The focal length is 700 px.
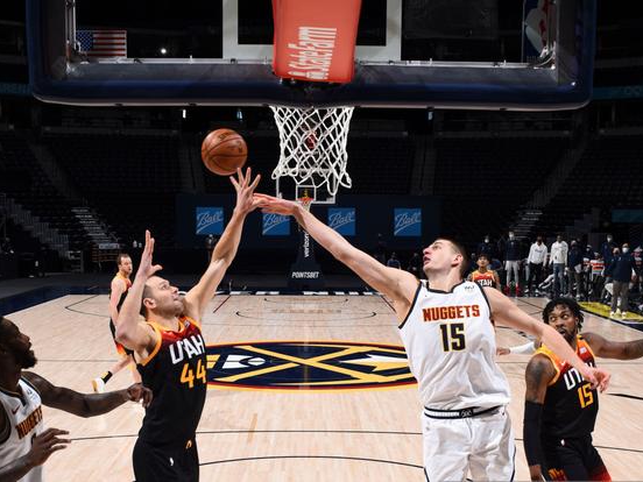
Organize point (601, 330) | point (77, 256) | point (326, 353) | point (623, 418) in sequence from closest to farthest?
point (623, 418), point (326, 353), point (601, 330), point (77, 256)

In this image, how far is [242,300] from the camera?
17.7 meters

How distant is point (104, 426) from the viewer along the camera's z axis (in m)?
7.18

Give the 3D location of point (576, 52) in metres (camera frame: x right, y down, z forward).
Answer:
(1.72, -1.27, 4.73)

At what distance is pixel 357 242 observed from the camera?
23.8 meters

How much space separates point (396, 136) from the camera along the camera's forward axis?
29.8m

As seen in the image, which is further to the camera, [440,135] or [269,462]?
[440,135]

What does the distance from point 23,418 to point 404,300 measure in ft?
6.08

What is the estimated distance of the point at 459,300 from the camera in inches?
139

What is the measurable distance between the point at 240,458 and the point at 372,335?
6607 millimetres

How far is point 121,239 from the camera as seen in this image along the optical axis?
2594 cm

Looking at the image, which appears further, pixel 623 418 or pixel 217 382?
pixel 217 382

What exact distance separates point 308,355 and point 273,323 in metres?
3.16

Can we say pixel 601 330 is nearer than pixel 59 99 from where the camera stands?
No

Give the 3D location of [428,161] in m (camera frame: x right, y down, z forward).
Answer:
(4.34, -3.25, 28.55)

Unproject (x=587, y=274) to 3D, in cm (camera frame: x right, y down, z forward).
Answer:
(707, 88, 1858)

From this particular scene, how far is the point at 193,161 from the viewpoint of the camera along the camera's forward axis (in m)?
28.6

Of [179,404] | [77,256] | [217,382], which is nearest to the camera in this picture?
[179,404]

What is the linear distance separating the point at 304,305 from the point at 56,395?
523 inches

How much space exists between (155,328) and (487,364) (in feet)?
5.65

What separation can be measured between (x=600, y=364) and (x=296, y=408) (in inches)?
205

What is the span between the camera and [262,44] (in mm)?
5109

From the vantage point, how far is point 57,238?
25.7 meters
